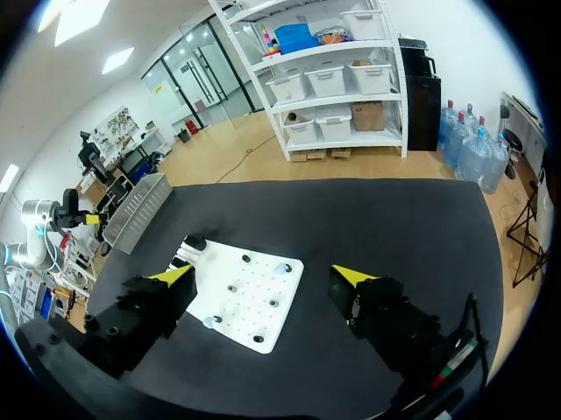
What's the range from the camera to pixel (114, 181) (centimetres)? 177.4
depth of pixel (141, 255)
Use centimetres. 46.2
What's the depth of pixel (263, 257) in this frame (centimetres)? 31.2
How far into the scene is pixel (283, 266), counting from the camera (centimetres)? 28.5
In this picture, how far from the camera is pixel (135, 171) (centimetres)? 285.6
